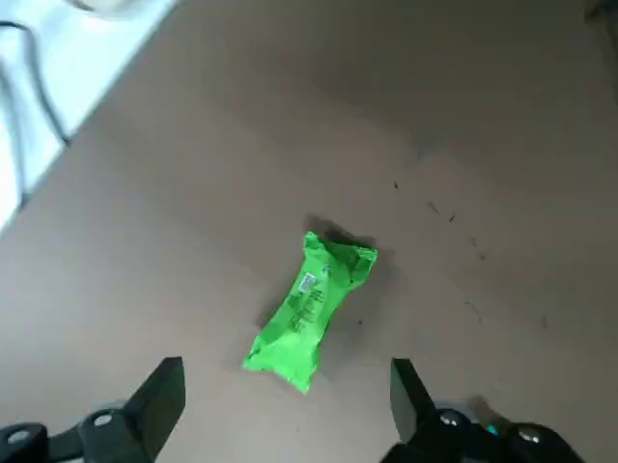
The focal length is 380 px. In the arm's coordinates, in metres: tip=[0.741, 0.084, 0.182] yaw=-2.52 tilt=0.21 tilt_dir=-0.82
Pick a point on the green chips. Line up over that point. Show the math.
Green chips: pixel (309, 309)
Where the gripper would land: (304, 321)
Gap right in the picture ~ 0.004 m
Gap up in the picture ~ 0.009 m
Picture right, in the arm's axes = (cos(yaw), sin(yaw)) = (cos(-2.52), sin(-2.52)) = (-0.813, -0.582)
Picture up, in the arm's axes = (-sin(yaw), cos(yaw)) = (0.582, -0.813)
Move = gap right * picture right + gap up * picture up = 0.004 * (-0.813, -0.582) + 0.009 * (0.582, -0.813) = (0.002, -0.010) m
Target = tip + move = (0.741, 0.084) + (0.002, -0.010) = (0.743, 0.074) m
Length of the move = sqrt(0.002**2 + (-0.010)**2) = 0.010 m
Lined up before the move (within 0.02 m)? 0.010 < 0.02, so yes
